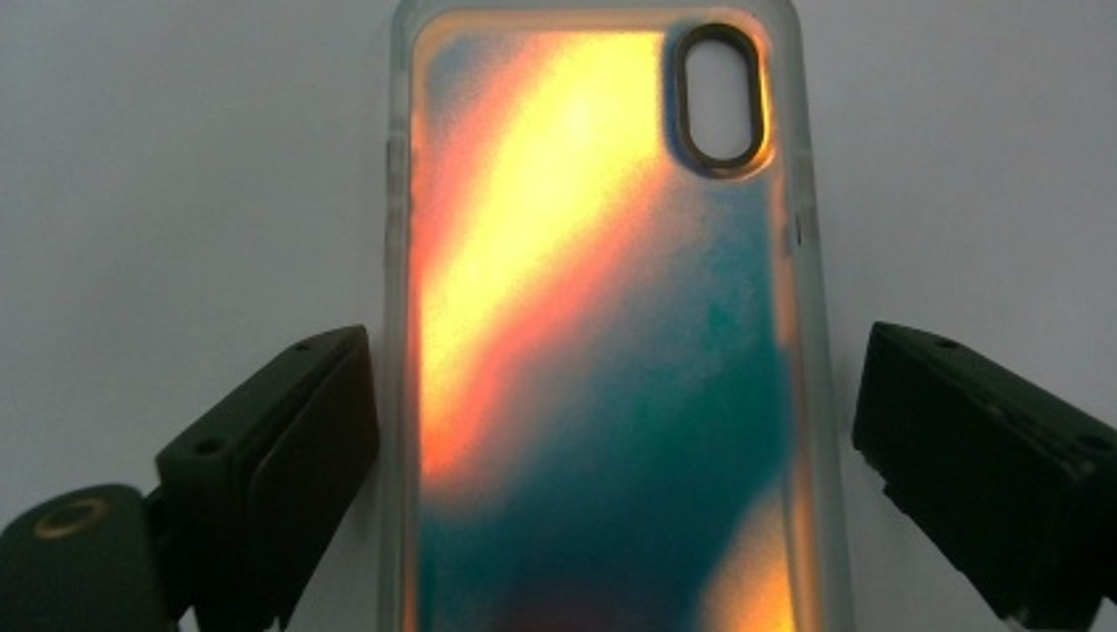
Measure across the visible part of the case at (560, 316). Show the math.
True size ≈ 8.3 cm
Edges: (385, 316), (825, 316)
Size in the image = 825 − 385 = 440 px
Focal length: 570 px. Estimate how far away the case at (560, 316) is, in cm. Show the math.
Depth = focal length × true size ÷ size in the image = 570 × 8.3 ÷ 440 = 10.8 cm
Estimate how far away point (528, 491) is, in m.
0.090
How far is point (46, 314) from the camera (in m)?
0.101
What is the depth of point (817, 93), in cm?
11.6
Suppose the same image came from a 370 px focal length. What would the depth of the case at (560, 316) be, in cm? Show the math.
Depth = focal length × true size ÷ size in the image = 370 × 8.3 ÷ 440 = 7.0 cm
